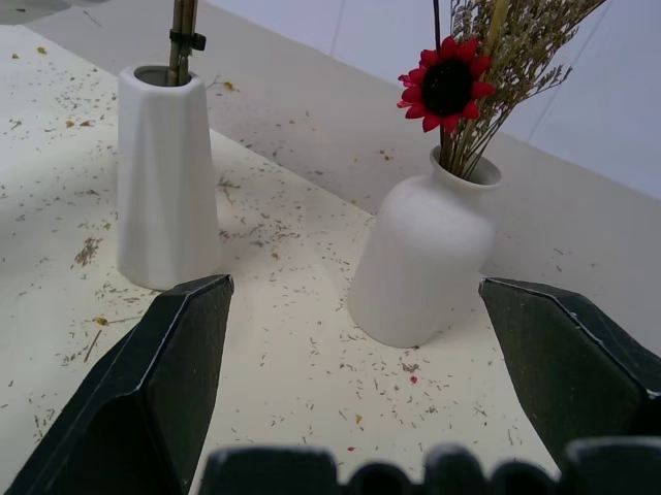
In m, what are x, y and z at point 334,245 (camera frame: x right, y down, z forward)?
(0.007, 0.000, 0.372)

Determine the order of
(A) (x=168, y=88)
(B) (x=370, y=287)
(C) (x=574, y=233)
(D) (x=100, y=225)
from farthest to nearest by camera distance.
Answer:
(C) (x=574, y=233) > (D) (x=100, y=225) > (B) (x=370, y=287) > (A) (x=168, y=88)

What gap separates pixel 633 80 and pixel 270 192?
0.53 m

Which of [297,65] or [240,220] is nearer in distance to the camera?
[240,220]

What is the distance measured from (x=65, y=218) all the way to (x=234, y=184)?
5.91 inches

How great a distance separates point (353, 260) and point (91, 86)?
0.39m

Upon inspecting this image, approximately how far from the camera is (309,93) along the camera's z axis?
24.36 inches

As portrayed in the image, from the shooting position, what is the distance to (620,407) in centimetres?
6.1

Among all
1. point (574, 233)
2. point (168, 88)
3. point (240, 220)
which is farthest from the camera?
point (574, 233)

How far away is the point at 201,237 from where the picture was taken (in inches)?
10.71

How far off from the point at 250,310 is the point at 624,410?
256 millimetres

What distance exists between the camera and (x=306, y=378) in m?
0.27

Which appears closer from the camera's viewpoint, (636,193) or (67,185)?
(67,185)

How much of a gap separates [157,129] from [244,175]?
20.2 cm

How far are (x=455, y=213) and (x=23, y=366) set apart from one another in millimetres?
262

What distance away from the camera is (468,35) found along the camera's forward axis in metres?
0.19

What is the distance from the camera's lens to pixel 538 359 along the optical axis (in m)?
0.08

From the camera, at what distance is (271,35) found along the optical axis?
780 mm

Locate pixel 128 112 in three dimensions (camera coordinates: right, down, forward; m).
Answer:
(-0.107, -0.072, 0.219)

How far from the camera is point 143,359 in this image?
0.06 meters

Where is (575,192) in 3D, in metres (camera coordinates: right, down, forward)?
(0.359, -0.078, 0.581)

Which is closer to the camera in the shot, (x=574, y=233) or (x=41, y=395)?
(x=41, y=395)

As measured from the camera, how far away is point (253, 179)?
419 mm
